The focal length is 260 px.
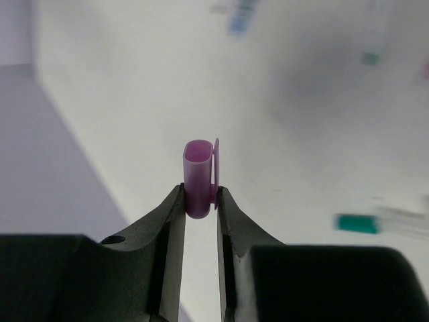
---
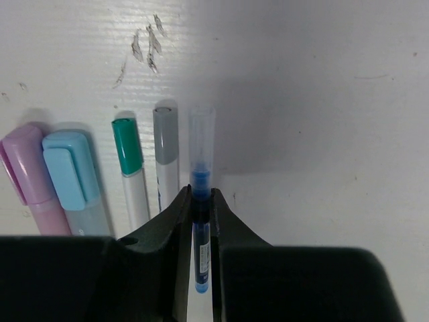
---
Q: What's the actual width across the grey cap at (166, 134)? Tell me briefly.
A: Around 1.4 cm across.
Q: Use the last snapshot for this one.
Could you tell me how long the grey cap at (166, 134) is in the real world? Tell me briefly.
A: 3.5 cm, roughly.
